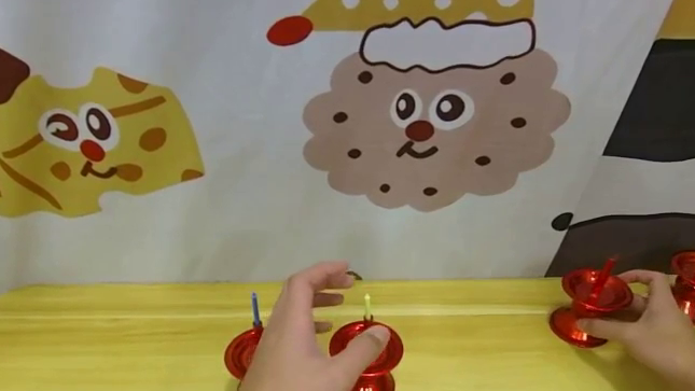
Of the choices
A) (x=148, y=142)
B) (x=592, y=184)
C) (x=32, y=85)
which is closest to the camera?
(x=32, y=85)

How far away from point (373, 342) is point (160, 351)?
1.101 ft

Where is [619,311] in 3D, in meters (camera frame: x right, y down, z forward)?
(0.307, 0.145, 0.568)

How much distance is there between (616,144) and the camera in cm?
56.1

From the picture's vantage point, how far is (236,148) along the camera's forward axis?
0.534 meters

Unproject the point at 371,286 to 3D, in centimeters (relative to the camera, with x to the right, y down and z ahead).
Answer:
(3.1, 13.5, 66.7)

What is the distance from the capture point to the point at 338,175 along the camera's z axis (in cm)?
56.7

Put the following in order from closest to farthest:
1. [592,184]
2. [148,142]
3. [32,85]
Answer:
[32,85]
[148,142]
[592,184]

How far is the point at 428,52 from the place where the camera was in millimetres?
477

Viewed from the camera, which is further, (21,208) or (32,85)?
(21,208)

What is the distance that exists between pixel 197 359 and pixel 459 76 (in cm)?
43.4

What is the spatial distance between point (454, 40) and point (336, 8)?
11.2 cm

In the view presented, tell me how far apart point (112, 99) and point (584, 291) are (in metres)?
0.556

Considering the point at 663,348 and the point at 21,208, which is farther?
the point at 21,208

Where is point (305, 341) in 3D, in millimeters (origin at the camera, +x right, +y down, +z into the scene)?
(-29, 109, 334)

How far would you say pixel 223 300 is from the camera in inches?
25.87

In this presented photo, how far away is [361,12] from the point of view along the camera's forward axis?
0.448 metres

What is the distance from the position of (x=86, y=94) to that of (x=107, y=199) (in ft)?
0.472

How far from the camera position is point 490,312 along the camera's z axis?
2.086 ft

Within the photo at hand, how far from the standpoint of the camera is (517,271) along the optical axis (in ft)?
2.295

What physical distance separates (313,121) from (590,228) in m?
0.384

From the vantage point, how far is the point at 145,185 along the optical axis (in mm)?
562

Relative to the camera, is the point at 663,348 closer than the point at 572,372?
Yes
